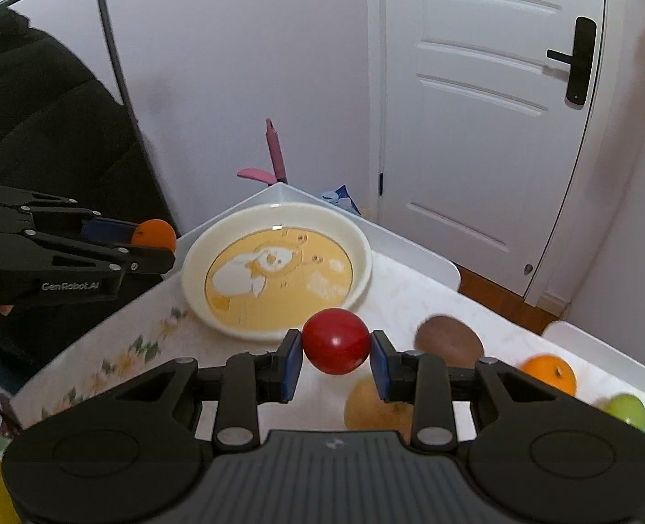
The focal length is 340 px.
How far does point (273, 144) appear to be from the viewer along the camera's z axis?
56.5cm

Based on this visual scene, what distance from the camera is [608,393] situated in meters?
0.22

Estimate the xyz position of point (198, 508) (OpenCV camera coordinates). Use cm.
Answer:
(-1.9, 3.7, 3.8)

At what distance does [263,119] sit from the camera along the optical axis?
3.028ft

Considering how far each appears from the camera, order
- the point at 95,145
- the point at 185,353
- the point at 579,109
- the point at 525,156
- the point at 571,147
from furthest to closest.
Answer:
the point at 525,156, the point at 571,147, the point at 579,109, the point at 95,145, the point at 185,353

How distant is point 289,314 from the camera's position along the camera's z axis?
0.33 meters

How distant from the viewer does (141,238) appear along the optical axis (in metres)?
0.21

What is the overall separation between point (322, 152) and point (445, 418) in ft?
3.94

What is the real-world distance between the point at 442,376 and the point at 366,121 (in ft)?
4.39

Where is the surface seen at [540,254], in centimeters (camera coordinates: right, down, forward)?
(80.7, -2.6, 107.7)

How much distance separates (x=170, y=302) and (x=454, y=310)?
0.30 metres

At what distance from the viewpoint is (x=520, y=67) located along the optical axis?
0.77m

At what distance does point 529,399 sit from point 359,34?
127.6cm

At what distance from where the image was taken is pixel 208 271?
1.216 ft

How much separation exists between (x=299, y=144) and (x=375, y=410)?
1.01 metres

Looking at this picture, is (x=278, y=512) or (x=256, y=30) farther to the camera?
(x=256, y=30)

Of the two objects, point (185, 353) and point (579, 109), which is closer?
point (185, 353)

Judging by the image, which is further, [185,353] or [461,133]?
[461,133]

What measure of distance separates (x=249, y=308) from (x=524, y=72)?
1.02m

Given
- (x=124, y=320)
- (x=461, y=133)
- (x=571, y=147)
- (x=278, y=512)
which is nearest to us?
(x=278, y=512)

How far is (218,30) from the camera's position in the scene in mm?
673

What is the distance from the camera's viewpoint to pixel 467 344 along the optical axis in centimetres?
25.9

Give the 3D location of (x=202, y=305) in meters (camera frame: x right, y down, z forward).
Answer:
(-0.118, 0.042, 0.318)
